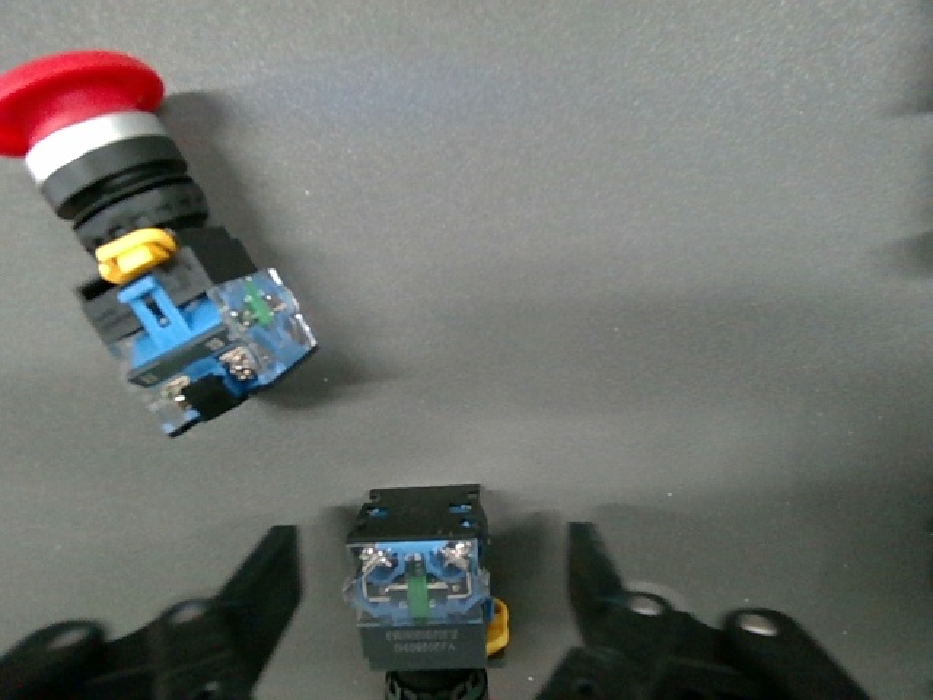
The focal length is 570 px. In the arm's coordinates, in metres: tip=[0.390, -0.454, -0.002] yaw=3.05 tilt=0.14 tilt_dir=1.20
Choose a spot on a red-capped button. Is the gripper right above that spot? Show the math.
Red-capped button: at (162, 276)
Spot straight below the gripper: (435, 569)
Offset right in the picture ≈ -0.051 m
Offset up in the picture ≈ 0.088 m
Picture right, in the arm's axes = (cos(yaw), sin(yaw)) = (cos(3.05), sin(3.05)) = (-0.996, 0.091)
Picture up, in the arm's axes = (-sin(yaw), cos(yaw)) = (-0.091, -0.996)
Move = offset right · picture right + offset up · picture up = -0.051 · (-0.996, 0.091) + 0.088 · (-0.091, -0.996) = (0.043, -0.092) m
Goal = tip + move = (0.390, -0.454) + (0.043, -0.092) = (0.433, -0.546) m
Distance to move = √(0.043² + (-0.092)²) = 0.102 m
Lined up (within 0.02 m)? 0.102 ≥ 0.02, so no
